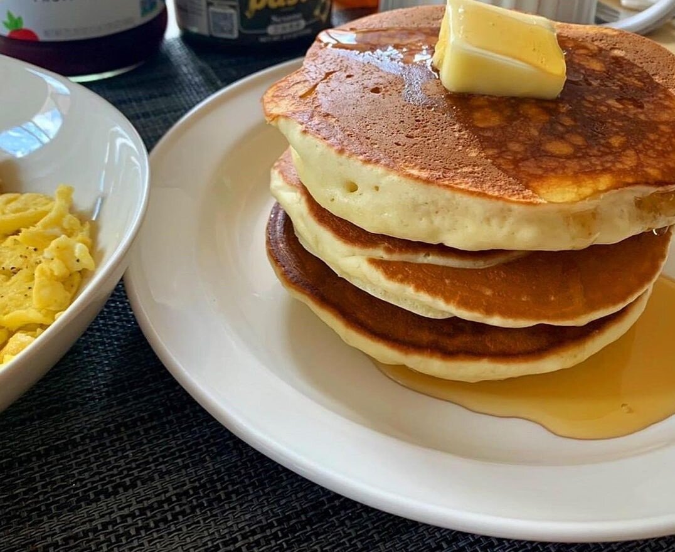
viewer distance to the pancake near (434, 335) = 299 millimetres
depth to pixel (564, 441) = 285 millimetres
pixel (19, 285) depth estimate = 294 millimetres
